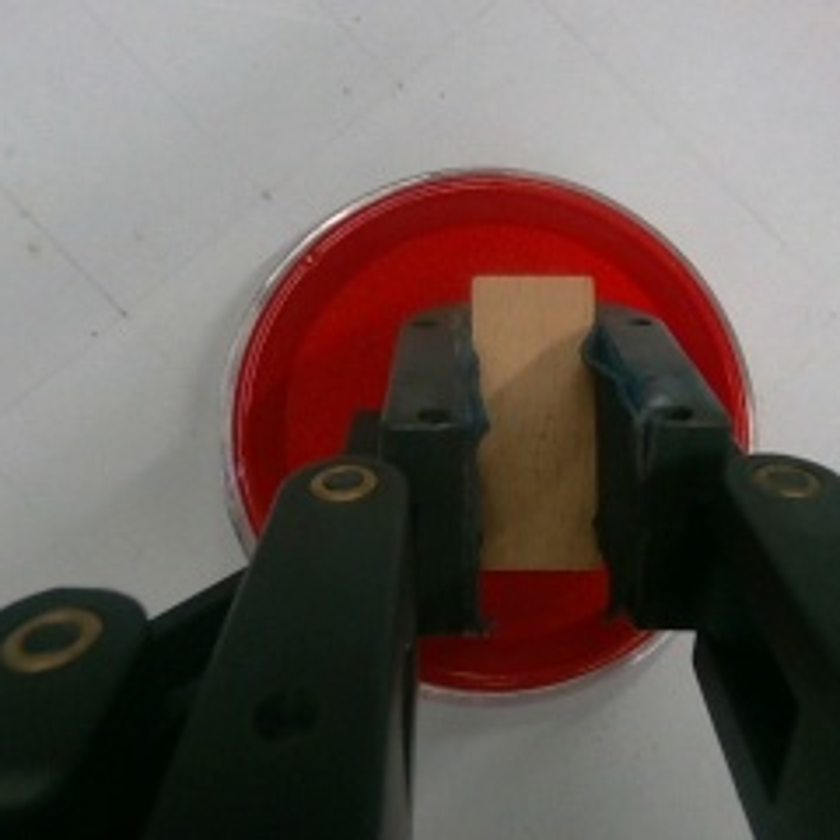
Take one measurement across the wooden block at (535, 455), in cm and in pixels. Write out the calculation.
Physical size ≈ 3.7 cm
Opposite edges: (533, 277), (537, 567)
Size in pixels = √((537 - 533)² + (567 - 277)²) = 290 px
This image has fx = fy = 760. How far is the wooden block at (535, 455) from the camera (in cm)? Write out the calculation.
Distance = focal length × physical size / size in pixels = 760 × 3.7 / 290 = 9.7 cm
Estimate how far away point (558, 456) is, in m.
0.098
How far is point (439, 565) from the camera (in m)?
0.084
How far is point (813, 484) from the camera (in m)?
0.077
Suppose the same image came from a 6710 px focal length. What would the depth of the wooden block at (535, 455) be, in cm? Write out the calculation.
Distance = focal length × physical size / size in pixels = 6710 × 3.7 / 290 = 85.6 cm
